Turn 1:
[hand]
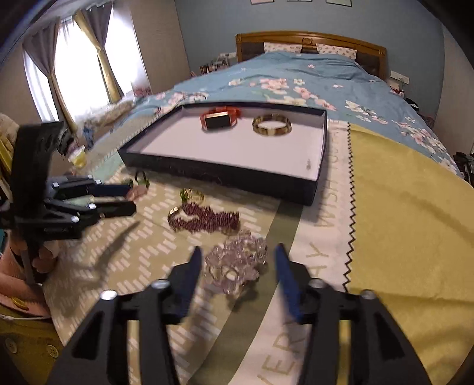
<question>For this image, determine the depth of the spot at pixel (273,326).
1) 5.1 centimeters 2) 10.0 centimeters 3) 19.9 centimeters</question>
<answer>2</answer>
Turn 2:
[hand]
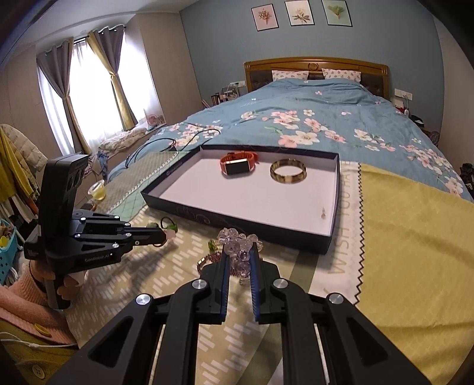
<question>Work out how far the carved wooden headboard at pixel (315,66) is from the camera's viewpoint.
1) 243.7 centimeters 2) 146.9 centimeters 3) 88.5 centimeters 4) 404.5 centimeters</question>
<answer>2</answer>
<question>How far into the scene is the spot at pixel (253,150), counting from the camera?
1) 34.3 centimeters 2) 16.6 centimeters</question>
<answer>1</answer>
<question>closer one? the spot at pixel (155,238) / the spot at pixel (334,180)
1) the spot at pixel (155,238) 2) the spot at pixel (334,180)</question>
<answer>1</answer>
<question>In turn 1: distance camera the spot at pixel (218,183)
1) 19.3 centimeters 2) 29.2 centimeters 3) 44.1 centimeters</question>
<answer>1</answer>
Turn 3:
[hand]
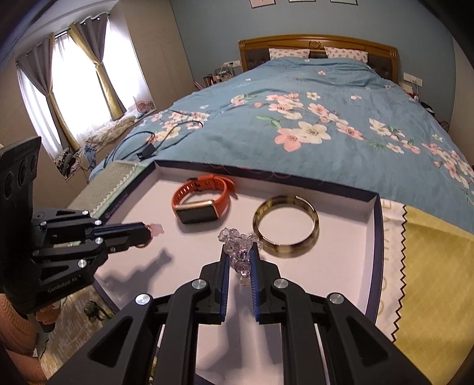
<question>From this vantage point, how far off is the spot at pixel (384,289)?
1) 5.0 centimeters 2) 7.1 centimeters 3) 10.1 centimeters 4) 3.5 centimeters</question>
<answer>3</answer>
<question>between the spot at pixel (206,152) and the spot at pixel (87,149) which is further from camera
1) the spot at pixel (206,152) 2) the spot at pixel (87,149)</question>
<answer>2</answer>
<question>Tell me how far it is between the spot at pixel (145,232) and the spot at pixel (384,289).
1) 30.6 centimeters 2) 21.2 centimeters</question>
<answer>2</answer>
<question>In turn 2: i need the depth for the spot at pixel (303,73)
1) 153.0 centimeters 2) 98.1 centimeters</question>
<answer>1</answer>
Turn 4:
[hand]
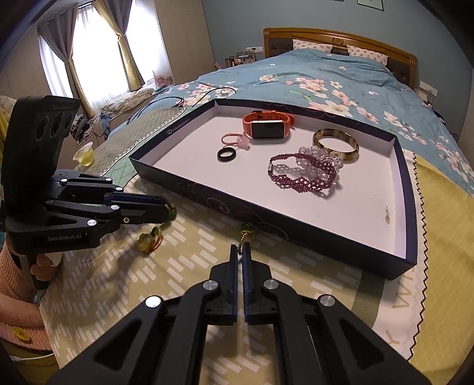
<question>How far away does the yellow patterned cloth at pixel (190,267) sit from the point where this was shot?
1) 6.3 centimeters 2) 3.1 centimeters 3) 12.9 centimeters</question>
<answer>3</answer>
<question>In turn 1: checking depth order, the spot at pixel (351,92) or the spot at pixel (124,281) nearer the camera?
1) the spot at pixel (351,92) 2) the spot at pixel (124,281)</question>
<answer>2</answer>
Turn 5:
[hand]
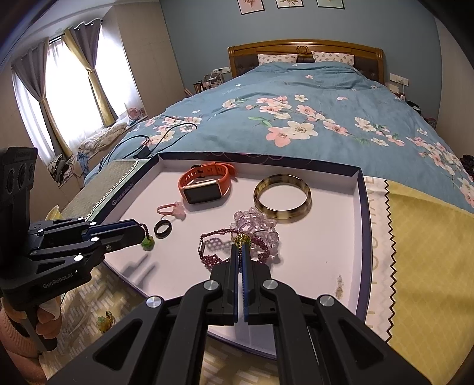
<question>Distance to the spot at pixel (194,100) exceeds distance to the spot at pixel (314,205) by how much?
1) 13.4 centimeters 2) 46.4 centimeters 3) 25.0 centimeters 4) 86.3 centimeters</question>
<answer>4</answer>
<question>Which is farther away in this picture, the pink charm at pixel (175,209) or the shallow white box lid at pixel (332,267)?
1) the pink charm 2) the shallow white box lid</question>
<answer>1</answer>
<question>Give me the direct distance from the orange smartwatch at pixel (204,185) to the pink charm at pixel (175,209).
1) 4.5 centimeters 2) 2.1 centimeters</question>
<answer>1</answer>
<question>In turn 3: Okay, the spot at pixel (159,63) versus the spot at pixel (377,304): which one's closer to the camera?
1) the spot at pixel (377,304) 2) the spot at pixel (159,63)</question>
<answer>1</answer>
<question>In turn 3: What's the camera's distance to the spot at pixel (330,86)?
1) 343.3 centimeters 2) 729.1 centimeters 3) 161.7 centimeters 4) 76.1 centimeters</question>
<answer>4</answer>
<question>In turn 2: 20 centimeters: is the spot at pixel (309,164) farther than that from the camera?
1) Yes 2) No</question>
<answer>1</answer>
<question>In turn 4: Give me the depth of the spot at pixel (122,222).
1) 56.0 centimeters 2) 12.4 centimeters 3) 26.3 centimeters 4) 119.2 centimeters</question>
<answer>2</answer>
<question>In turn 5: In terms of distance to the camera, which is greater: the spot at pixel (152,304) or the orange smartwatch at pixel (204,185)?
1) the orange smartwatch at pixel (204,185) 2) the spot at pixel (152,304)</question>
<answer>1</answer>
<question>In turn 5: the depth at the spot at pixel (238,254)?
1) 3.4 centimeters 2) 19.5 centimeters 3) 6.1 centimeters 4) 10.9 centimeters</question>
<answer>4</answer>
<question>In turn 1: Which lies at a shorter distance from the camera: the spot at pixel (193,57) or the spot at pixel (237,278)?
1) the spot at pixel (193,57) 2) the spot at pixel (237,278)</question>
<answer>2</answer>
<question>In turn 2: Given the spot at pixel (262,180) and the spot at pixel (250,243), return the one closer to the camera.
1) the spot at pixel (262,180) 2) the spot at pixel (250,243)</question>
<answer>2</answer>
